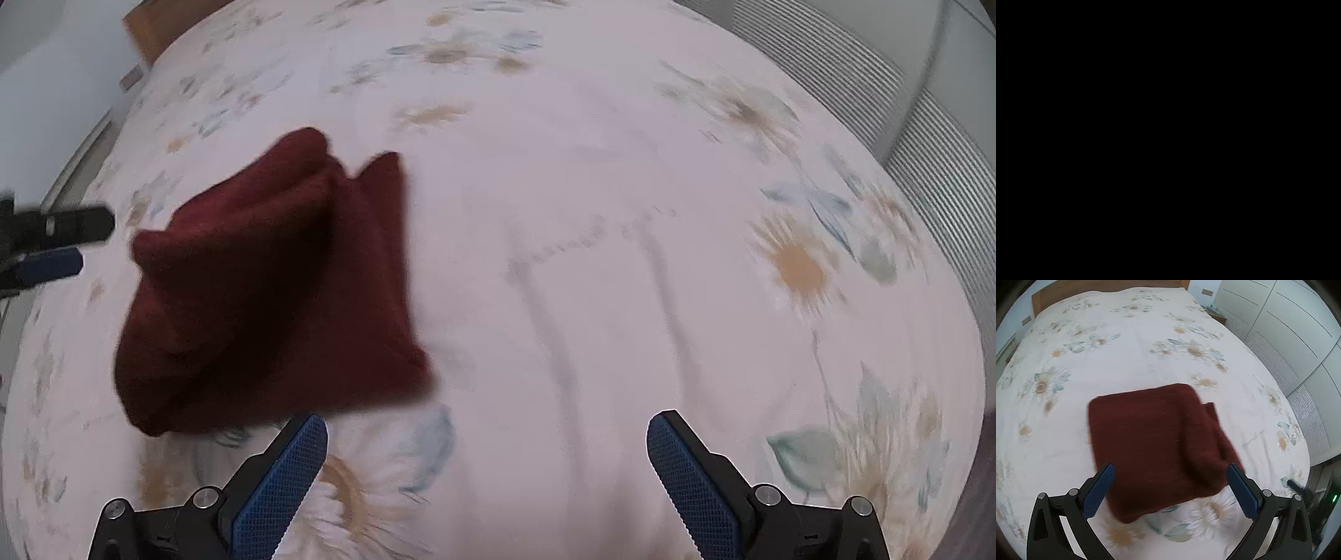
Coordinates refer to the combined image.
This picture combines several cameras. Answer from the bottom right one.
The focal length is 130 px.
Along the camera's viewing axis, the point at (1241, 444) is 289 millimetres out.
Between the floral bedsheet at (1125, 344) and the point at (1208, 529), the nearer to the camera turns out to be the point at (1208, 529).
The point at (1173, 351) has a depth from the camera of 391 millimetres.
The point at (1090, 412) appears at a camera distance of 207 millimetres.
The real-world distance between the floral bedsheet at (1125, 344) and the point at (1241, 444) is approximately 470 millimetres.
